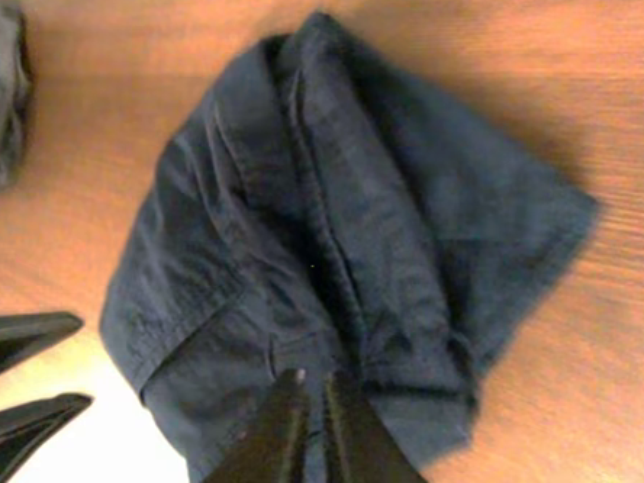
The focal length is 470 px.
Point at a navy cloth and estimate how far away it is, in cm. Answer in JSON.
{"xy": [357, 234], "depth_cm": 26.1}
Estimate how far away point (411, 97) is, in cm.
26.1
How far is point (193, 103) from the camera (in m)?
0.41
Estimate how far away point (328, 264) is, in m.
0.27
